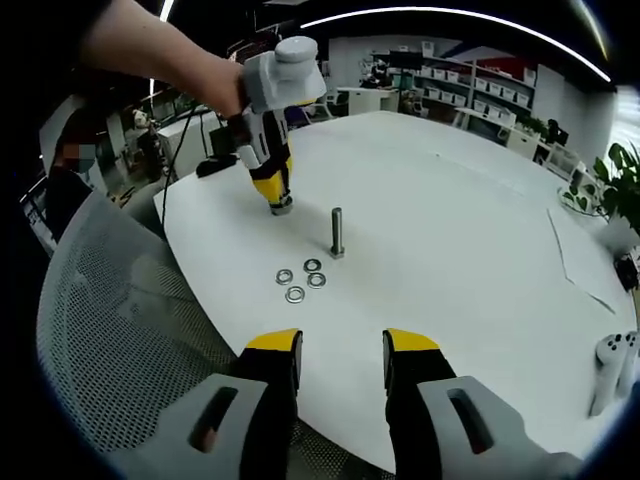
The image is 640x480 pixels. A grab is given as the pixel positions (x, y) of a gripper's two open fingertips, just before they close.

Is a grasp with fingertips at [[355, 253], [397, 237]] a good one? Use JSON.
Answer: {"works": false, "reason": "misses"}

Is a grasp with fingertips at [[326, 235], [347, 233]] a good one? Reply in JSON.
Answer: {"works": true}

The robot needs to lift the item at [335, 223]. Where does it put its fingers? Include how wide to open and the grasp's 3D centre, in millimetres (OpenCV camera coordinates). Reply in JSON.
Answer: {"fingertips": [[314, 240], [358, 226]], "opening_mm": 51, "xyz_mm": [4, -5, 222]}

